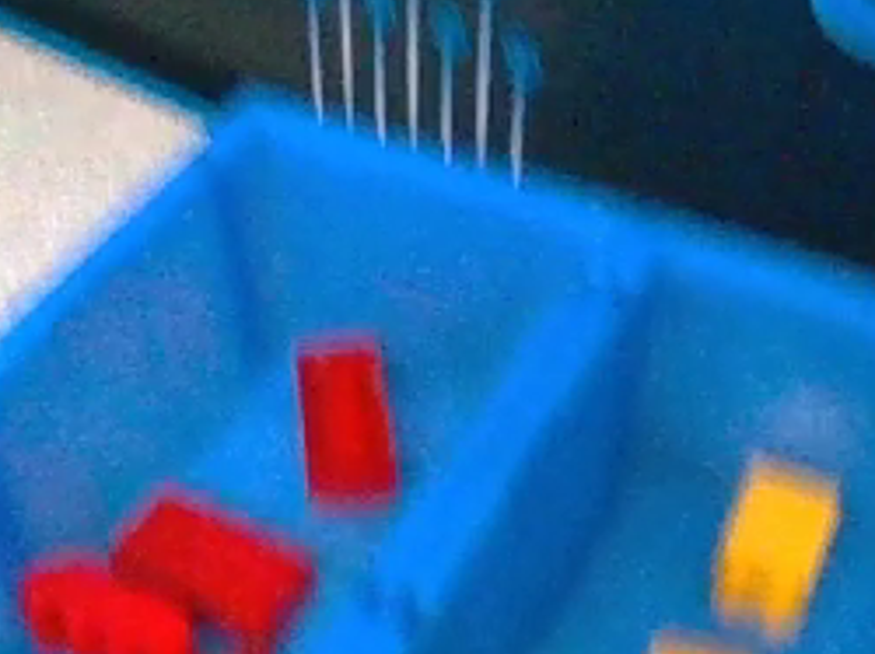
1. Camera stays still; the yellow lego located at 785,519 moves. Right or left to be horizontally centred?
left
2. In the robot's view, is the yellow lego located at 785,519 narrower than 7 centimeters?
yes
